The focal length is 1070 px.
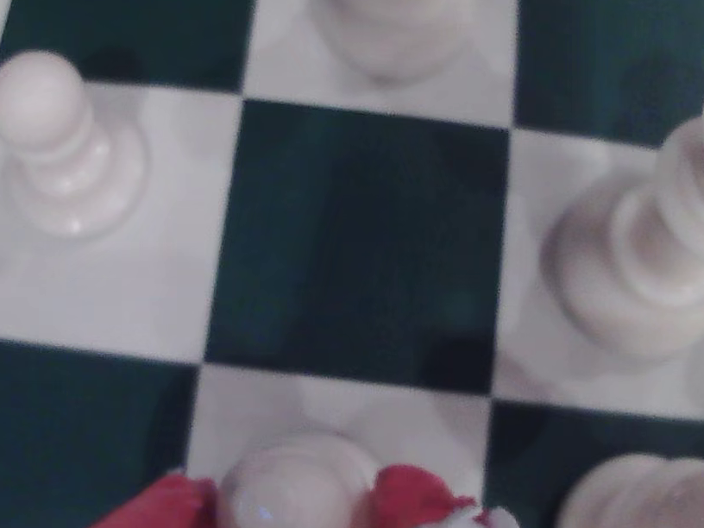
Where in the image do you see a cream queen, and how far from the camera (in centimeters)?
(695, 222), 10.5 centimeters

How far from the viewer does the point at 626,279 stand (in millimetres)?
126

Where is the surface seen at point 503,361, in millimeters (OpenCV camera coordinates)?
(20, 13, 136)

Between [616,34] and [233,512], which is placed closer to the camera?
[233,512]

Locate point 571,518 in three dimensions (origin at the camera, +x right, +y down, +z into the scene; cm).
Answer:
(2.7, 3.1, 12.5)

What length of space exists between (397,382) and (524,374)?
17mm

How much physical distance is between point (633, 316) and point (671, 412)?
16 millimetres

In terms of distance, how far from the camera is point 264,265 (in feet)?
0.454

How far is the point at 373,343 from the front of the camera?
13.6 centimetres

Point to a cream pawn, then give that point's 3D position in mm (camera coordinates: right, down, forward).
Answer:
[66, 150], at (-33, -13, 120)

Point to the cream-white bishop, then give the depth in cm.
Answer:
[291,518], 10.8 cm

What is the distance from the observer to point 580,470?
132mm

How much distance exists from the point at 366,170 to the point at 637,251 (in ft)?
0.127

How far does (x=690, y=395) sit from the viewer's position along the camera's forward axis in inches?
5.33

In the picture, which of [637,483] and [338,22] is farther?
[338,22]

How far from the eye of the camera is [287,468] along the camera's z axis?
11.0 centimetres

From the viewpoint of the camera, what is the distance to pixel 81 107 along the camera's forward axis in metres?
0.118

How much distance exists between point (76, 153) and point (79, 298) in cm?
2.0

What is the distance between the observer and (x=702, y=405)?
135 millimetres

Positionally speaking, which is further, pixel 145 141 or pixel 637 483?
pixel 145 141
